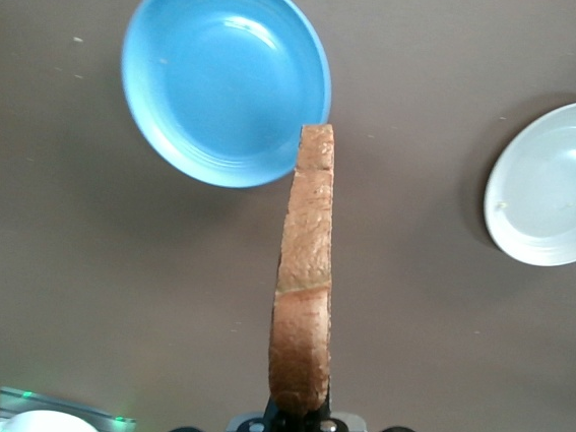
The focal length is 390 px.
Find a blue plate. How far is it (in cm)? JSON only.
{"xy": [227, 75], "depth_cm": 39.5}
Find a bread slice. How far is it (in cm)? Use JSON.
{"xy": [299, 344], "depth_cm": 12.0}
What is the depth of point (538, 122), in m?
0.420
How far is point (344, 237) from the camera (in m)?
0.493
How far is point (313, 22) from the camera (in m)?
0.382
